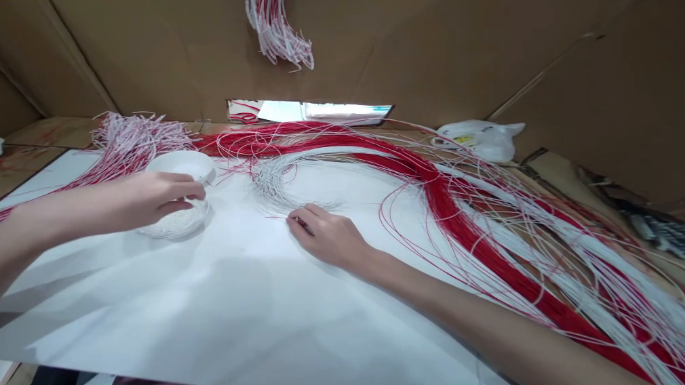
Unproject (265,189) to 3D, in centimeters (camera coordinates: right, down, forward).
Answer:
(-13.2, -0.7, 37.3)

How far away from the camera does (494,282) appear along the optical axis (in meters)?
0.388

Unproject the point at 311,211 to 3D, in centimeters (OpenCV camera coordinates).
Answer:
(-4.2, 3.7, 31.1)

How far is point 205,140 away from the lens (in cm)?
41.0

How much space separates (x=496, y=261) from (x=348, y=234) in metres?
0.230

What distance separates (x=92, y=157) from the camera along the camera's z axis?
0.287 m

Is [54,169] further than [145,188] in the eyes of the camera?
Yes

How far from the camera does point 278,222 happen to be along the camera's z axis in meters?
0.335

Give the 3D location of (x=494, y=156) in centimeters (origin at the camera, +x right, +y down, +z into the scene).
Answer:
(29.5, -10.4, 61.2)

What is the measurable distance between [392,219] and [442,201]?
106 mm

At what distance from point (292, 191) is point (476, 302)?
0.273 m

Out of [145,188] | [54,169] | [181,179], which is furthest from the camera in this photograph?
[54,169]

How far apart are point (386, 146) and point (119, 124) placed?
0.569 metres

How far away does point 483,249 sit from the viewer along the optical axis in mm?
429

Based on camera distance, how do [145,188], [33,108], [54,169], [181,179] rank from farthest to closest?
1. [33,108]
2. [54,169]
3. [181,179]
4. [145,188]

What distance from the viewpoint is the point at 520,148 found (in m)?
0.664

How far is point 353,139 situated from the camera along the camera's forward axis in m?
0.555

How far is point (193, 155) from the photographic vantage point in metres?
0.326

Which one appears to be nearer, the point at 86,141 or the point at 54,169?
the point at 54,169

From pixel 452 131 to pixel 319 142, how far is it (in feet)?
1.075

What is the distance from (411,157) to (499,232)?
21.3 centimetres

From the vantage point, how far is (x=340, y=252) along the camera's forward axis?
0.293 m

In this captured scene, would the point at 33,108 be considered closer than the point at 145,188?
No
